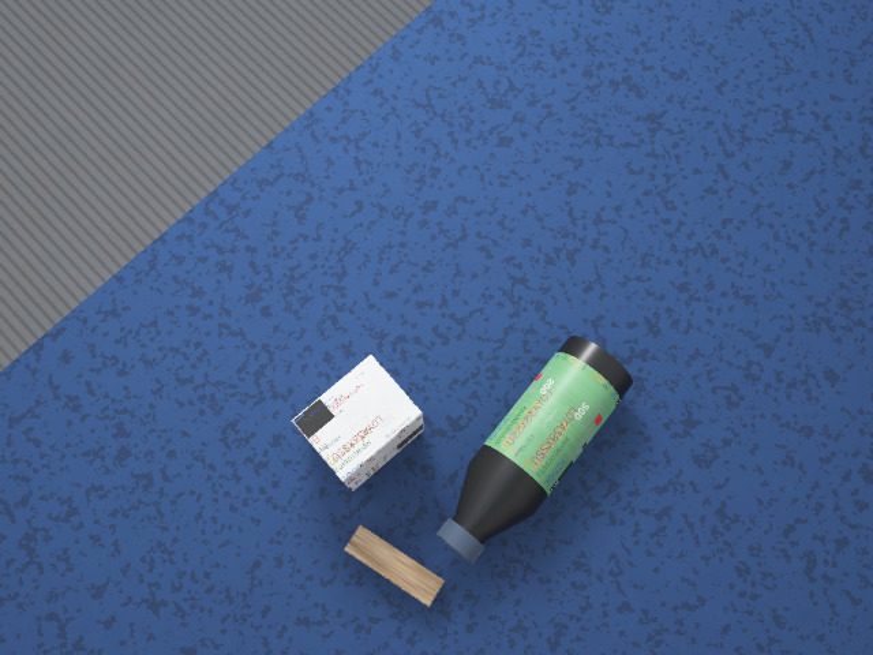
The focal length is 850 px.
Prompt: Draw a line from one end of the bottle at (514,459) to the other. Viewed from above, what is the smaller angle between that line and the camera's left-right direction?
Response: 51 degrees

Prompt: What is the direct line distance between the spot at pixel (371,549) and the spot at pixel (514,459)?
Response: 0.11 metres

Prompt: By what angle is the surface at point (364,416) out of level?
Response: 0 degrees

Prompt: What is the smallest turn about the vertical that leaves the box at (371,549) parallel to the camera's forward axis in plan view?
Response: 58 degrees

